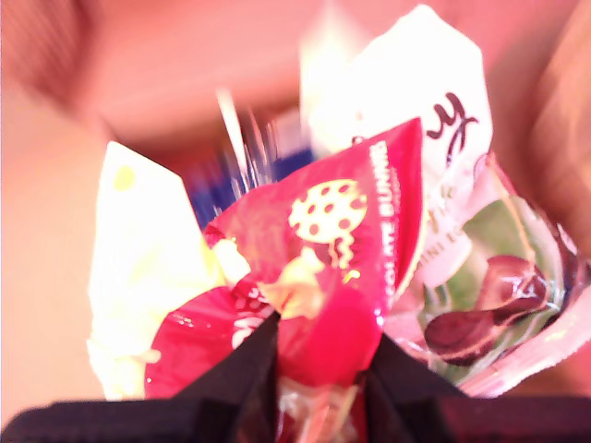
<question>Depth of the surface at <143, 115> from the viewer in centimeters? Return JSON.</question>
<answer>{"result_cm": 33.5}</answer>
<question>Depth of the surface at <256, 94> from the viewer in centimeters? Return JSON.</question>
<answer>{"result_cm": 33.5}</answer>
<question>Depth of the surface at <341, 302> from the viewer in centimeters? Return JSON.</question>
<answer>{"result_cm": 8.6}</answer>
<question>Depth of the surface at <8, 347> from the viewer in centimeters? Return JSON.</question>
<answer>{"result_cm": 26.1}</answer>
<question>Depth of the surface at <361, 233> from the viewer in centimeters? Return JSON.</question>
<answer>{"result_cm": 8.9}</answer>
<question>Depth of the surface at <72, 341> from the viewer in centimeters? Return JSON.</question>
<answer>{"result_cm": 25.9}</answer>
